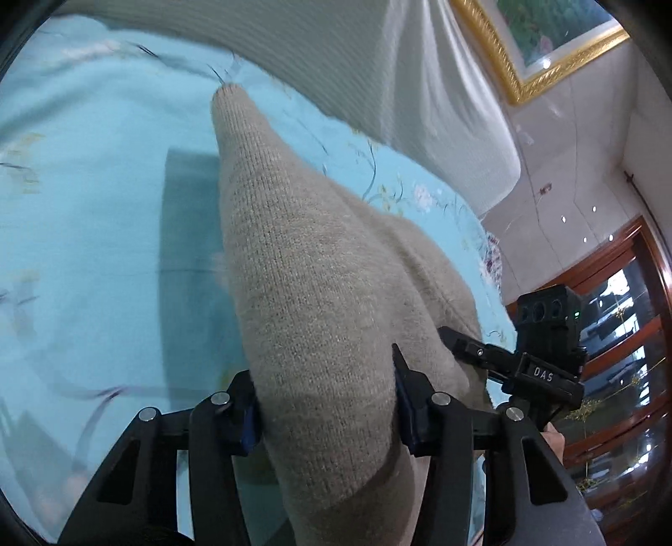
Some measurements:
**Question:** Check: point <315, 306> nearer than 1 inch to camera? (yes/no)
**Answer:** No.

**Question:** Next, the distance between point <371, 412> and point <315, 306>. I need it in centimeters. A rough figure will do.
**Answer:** Approx. 4 centimeters.

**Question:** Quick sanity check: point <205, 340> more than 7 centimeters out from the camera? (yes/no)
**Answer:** Yes.

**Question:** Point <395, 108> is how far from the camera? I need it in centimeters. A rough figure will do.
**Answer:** Approx. 38 centimeters.

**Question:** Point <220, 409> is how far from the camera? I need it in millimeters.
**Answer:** Approx. 68 millimeters.

